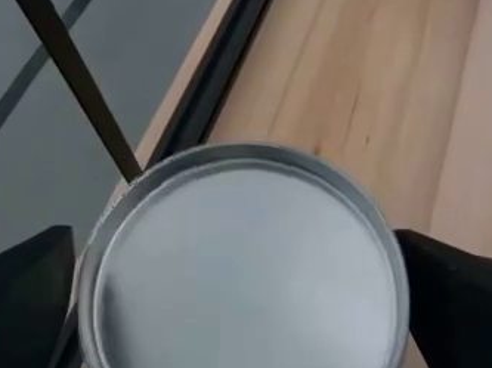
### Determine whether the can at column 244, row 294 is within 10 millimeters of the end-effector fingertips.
Nope

